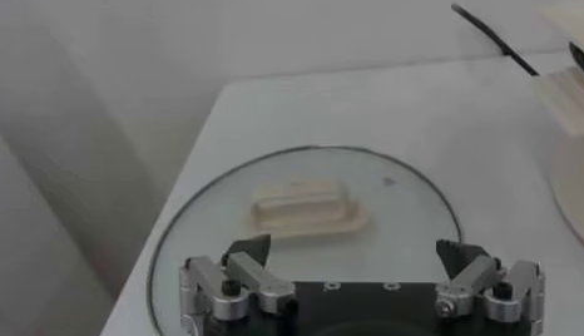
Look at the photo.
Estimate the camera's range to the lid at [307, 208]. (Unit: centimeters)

Roughly 35.2 centimeters

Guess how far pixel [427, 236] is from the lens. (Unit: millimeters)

Roughly 369 millimeters

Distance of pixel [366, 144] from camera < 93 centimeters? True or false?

True

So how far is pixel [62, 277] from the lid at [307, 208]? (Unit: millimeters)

Roughly 547 millimeters

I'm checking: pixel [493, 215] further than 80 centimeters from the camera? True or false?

False

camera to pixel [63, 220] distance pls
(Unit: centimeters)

Roughly 90.7 centimeters

